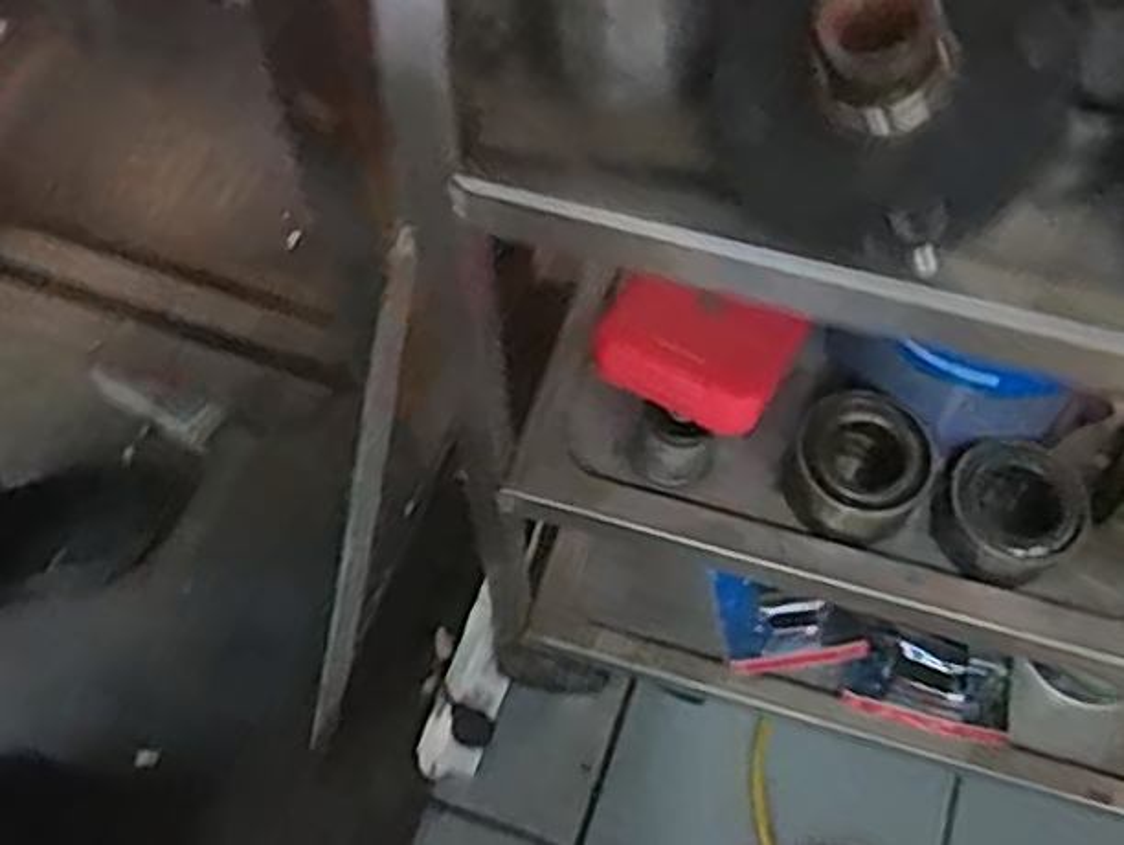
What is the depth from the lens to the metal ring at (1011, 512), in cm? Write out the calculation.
Edges: (931, 512), (1090, 512)
Real size parallel to the image plane ≈ 8.9 cm
Apparent size = 1090 - 931 = 159 px
Focal length ≈ 1140 px
Depth = focal length × real size / apparent size = 1140 × 8.9 / 159 = 63.8 cm
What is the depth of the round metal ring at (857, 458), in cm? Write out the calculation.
Edges: (857, 388), (857, 545)
Real size parallel to the image plane ≈ 9.0 cm
Apparent size = 545 - 388 = 157 px
Depth = focal length × real size / apparent size = 1140 × 9.0 / 157 = 65.4 cm
